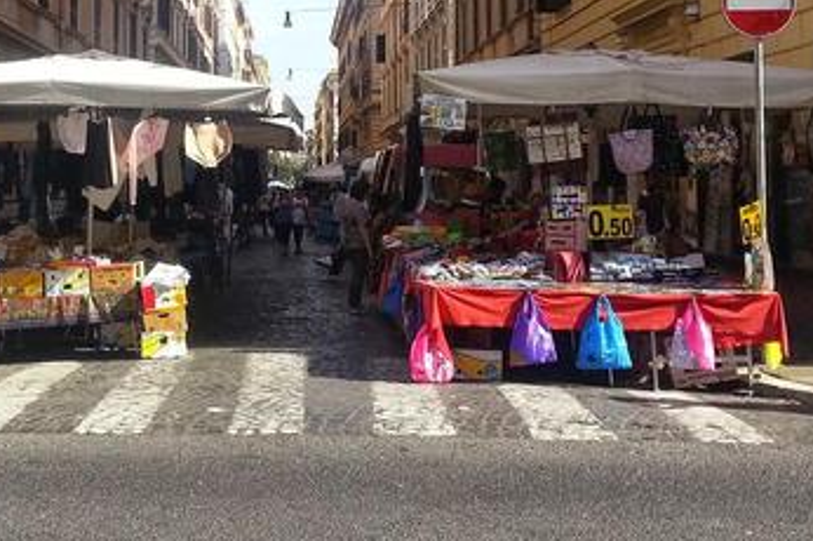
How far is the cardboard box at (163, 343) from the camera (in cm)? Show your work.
Edges: (139, 346), (187, 345)
Physical size ≈ 39.2 cm
Apparent size = √((187 - 139)² + (346 - 345)²) = 48 px
Focal length ≈ 1340 px
Distance from the camera = focal length × physical size / apparent size = 1340 × 39.2 / 48 = 1094.3 cm
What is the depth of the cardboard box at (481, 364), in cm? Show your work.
Edges: (454, 364), (503, 364)
Physical size ≈ 36.1 cm
Apparent size = 503 - 454 = 49 px
Distance from the camera = focal length × physical size / apparent size = 1340 × 36.1 / 49 = 987.2 cm
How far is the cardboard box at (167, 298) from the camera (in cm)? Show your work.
Edges: (141, 299), (187, 295)
Physical size ≈ 38.9 cm
Apparent size = √((187 - 141)² + (299 - 295)²) = 46 px
Distance from the camera = focal length × physical size / apparent size = 1340 × 38.9 / 46 = 1133.2 cm
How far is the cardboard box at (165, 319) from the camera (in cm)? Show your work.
Edges: (142, 322), (187, 319)
Physical size ≈ 37.1 cm
Apparent size = √((187 - 142)² + (322 - 319)²) = 45 px
Distance from the camera = focal length × physical size / apparent size = 1340 × 37.1 / 45 = 1104.8 cm
